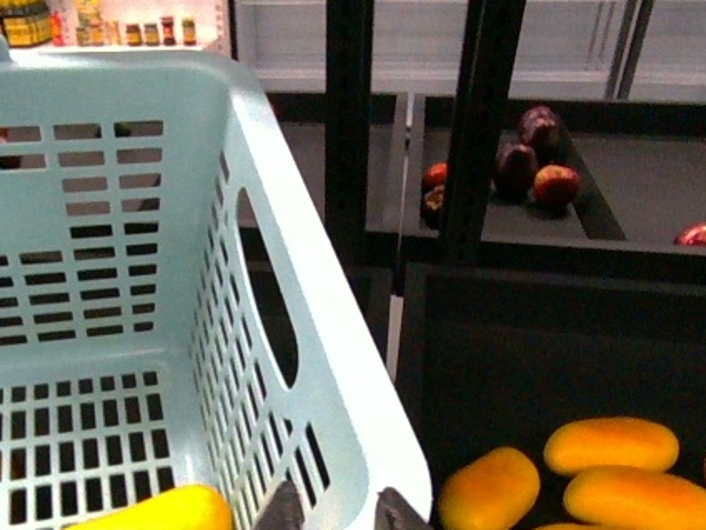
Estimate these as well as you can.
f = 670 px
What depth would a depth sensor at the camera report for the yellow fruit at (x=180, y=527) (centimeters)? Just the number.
31.3

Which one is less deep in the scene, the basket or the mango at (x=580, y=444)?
basket

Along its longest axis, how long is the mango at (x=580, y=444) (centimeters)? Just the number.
12.0

